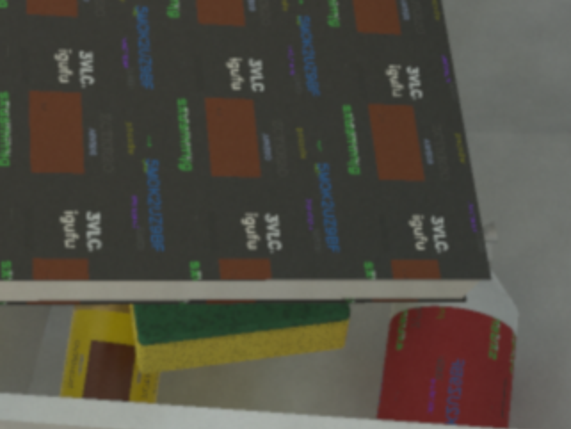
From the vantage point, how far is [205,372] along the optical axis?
2.262ft

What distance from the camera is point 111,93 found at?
1.579 feet

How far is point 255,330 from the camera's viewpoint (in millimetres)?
574

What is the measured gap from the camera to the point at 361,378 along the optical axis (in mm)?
664
